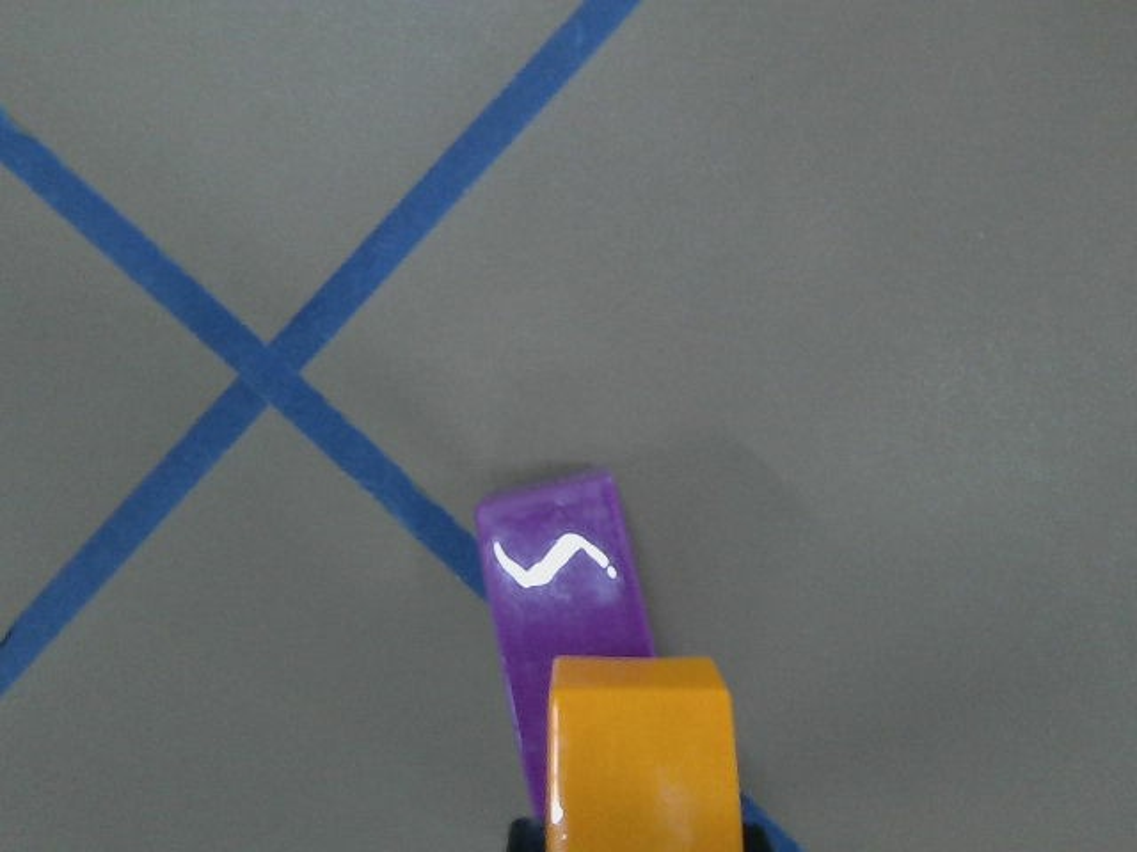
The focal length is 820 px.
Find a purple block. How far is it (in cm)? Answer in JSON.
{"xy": [562, 586], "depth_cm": 17.3}
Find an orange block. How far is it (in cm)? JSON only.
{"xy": [642, 728], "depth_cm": 13.8}
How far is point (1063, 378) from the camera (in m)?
0.199
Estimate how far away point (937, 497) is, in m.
0.200
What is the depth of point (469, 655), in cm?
20.1
